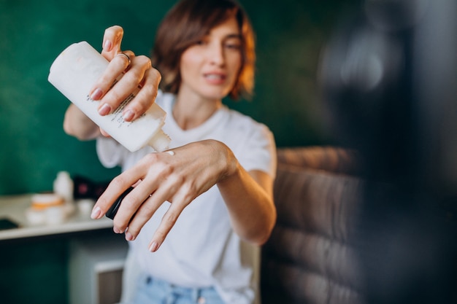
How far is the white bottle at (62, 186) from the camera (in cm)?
184.2
